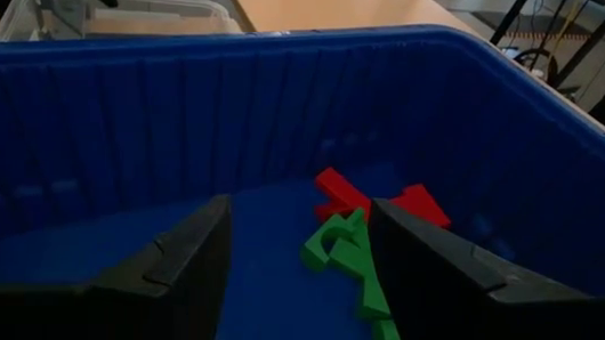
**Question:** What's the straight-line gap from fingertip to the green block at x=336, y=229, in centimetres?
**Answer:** 31.6 centimetres.

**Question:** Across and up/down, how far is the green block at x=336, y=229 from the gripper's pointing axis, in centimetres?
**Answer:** 6.6 centimetres to the right, 17.4 centimetres down.

